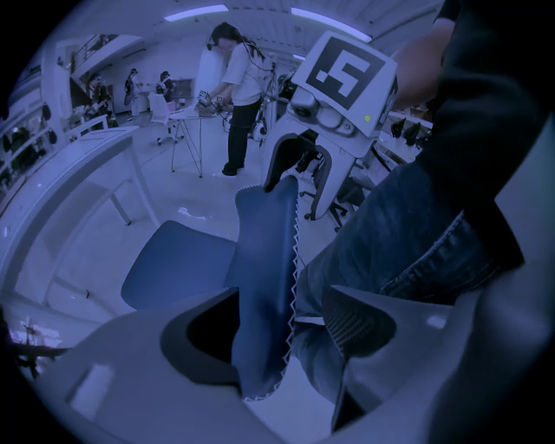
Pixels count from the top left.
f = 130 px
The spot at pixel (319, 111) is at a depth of 4.0 inches.
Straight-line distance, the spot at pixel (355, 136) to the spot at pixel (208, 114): 57.9 inches.
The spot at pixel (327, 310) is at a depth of 3.3 inches.
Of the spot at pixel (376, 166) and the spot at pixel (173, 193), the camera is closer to the spot at pixel (173, 193).
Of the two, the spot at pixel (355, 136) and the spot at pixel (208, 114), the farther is the spot at pixel (208, 114).
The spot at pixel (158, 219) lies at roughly 34.7 inches from the camera.
